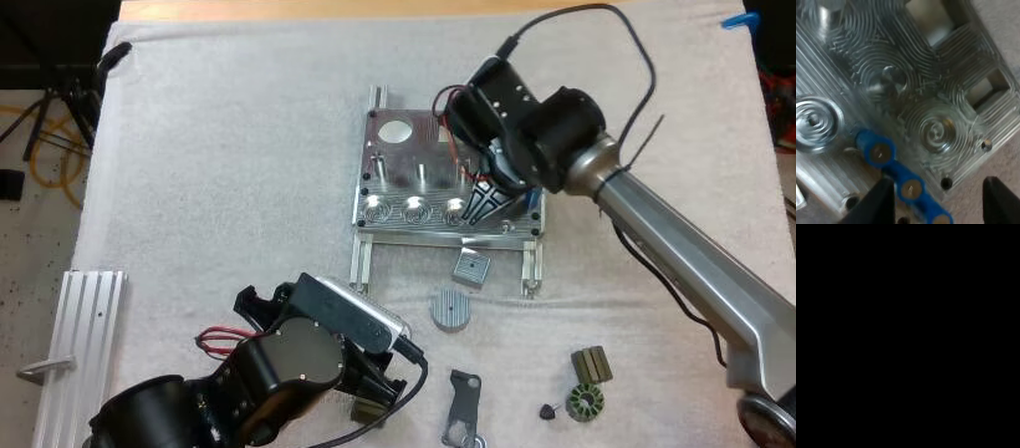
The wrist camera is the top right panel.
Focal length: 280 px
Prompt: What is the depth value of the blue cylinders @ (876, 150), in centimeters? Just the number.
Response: 17.7

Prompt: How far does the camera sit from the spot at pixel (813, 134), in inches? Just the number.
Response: 7.9

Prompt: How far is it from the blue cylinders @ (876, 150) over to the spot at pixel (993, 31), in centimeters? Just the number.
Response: 19.6

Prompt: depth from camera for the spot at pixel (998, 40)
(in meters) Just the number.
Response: 0.300

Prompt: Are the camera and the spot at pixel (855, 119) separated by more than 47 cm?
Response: nope

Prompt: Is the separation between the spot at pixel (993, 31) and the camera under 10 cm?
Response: nope

